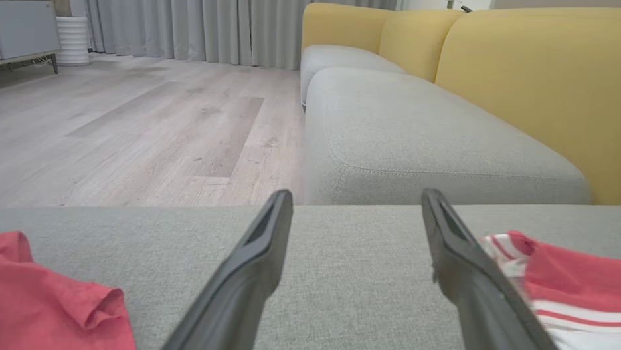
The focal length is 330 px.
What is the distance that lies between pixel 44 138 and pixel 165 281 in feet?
5.037

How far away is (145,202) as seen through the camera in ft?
3.343

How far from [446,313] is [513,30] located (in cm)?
105.9

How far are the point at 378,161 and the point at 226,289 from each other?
0.514 meters

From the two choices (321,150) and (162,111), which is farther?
(162,111)

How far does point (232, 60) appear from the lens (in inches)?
134.90

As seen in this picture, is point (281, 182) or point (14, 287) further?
point (281, 182)

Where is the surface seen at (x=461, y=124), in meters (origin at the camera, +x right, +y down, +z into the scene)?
(0.356, -0.121, 0.729)

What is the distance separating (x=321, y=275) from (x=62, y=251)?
0.208 meters

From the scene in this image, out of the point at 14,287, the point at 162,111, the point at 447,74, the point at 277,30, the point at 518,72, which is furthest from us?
the point at 277,30

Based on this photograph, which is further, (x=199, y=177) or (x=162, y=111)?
(x=162, y=111)

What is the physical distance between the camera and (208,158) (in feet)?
4.372

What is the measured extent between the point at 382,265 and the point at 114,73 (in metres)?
2.900

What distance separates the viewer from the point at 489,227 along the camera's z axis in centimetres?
32.3

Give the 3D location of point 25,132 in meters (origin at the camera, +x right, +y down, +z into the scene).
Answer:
(-1.170, -0.174, 1.451)

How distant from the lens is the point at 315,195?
622mm

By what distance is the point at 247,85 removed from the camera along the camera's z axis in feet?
8.476

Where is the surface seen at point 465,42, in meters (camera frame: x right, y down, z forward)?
(0.620, -0.531, 1.222)

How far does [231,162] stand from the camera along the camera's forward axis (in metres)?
1.311

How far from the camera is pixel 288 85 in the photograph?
2.706 meters

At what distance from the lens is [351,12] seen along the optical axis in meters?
2.577

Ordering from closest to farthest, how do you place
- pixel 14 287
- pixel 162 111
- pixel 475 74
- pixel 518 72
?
pixel 14 287
pixel 518 72
pixel 475 74
pixel 162 111

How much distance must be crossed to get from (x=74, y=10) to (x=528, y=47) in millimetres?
3434
